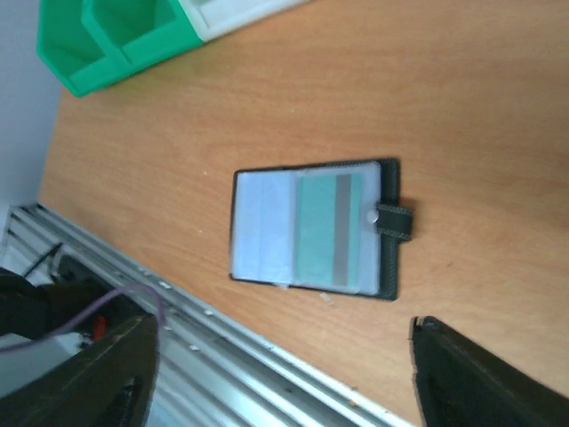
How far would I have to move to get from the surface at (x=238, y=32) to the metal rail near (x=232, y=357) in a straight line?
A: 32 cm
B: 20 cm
A
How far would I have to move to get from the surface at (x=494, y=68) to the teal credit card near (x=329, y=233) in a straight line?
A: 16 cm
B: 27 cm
A
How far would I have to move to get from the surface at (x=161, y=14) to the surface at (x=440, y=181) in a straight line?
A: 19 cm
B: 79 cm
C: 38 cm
C
